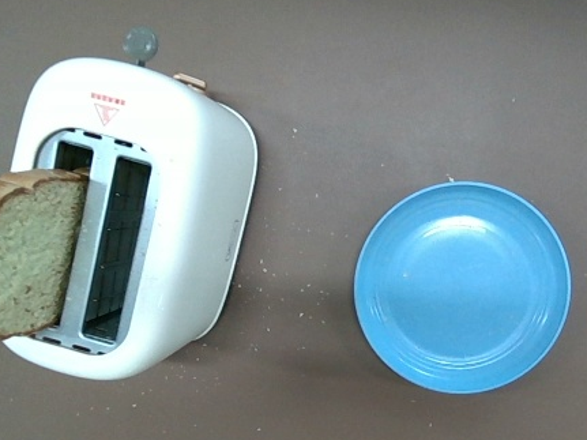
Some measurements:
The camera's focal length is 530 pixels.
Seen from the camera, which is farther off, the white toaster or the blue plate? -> the blue plate
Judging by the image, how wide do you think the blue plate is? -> 0.197 meters
